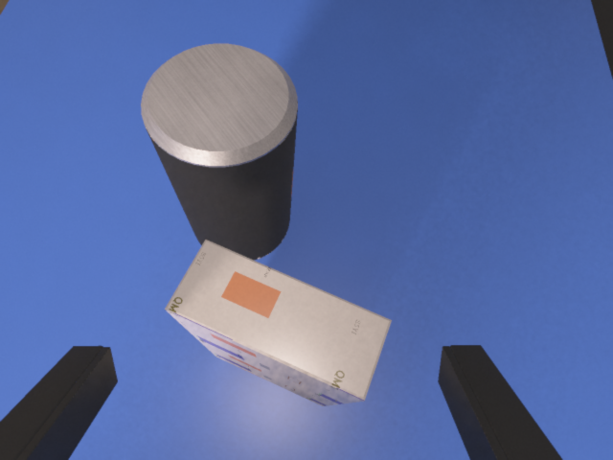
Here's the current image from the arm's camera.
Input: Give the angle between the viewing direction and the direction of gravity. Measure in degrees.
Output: ~24°
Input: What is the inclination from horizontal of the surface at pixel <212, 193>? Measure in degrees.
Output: ~90°
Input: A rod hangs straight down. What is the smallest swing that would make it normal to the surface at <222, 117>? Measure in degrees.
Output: ~0°
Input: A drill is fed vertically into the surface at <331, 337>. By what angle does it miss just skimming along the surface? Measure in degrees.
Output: ~90°
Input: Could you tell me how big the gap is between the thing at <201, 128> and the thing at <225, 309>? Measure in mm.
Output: ~34 millimetres
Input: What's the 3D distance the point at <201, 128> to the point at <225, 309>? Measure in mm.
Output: ~75 millimetres
